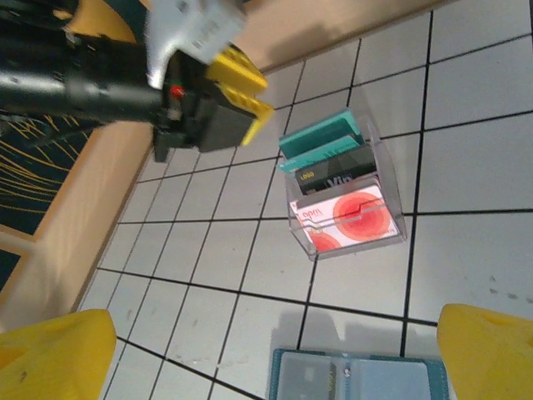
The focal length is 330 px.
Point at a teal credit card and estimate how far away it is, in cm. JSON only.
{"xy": [339, 125], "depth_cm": 33.5}
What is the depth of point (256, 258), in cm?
41.7
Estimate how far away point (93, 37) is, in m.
0.22
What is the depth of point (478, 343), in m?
0.07
